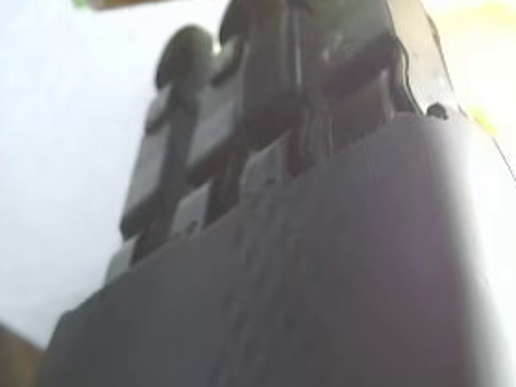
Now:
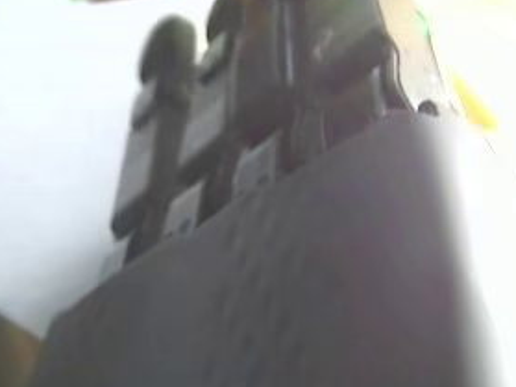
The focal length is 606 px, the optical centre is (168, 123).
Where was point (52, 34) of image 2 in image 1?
[55, 41]
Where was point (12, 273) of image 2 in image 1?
[10, 279]
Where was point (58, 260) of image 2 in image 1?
[57, 266]
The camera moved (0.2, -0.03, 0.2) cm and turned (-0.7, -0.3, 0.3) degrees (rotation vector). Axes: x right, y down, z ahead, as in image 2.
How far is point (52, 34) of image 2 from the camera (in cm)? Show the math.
Match in image 1: (55, 41)
Lens distortion: small
Without the rotation = (55, 41) rotated by (0.7, 0.3, -0.3) degrees = (58, 34)
Parallax in x = 58 - 52 = 6 px, too small to triangulate
Depth ≈ 29.3 cm
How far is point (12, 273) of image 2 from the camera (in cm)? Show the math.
Match in image 1: (10, 279)
Lens distortion: small
Without the rotation = (10, 279) rotated by (0.7, 0.3, -0.3) degrees = (15, 272)
Parallax in x = 15 - 12 = 3 px, too small to triangulate
Depth ≈ 44.0 cm
